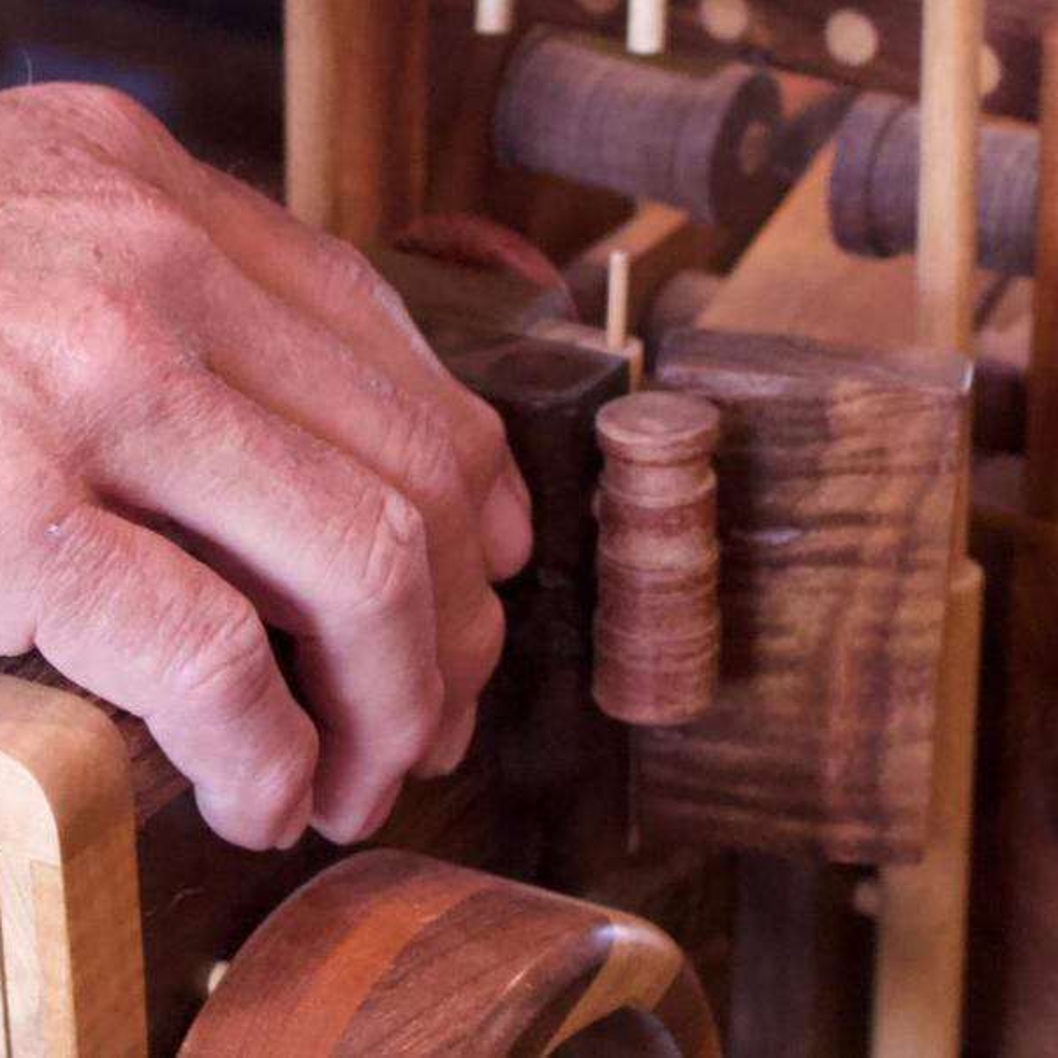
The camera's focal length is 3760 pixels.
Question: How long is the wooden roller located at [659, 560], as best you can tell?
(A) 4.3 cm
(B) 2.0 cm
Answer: (A)

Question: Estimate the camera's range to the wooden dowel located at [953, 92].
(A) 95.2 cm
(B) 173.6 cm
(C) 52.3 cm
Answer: (C)

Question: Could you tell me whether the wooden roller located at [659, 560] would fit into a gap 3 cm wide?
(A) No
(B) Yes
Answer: (B)

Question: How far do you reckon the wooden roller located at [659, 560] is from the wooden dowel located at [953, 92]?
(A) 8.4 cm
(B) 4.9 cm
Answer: (A)

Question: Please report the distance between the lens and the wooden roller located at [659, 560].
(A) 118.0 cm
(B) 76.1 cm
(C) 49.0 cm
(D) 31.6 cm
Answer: (C)

